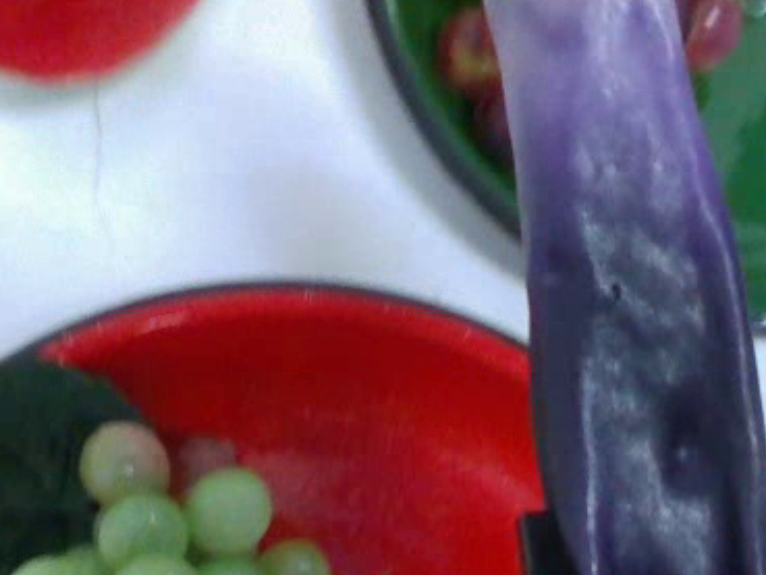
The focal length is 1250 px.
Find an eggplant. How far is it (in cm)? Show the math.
Pixel: (636, 353)
Edge pixels: (531, 367), (751, 340)
Size in pixels = √((751 - 531)² + (367 - 340)²) = 222 px
Physical size ≈ 2.9 cm
Depth = focal length · physical size / size in pixels = 1250 · 2.9 / 222 = 16.3 cm
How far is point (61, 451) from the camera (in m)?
0.314
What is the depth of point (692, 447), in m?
0.160
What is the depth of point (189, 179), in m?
0.339
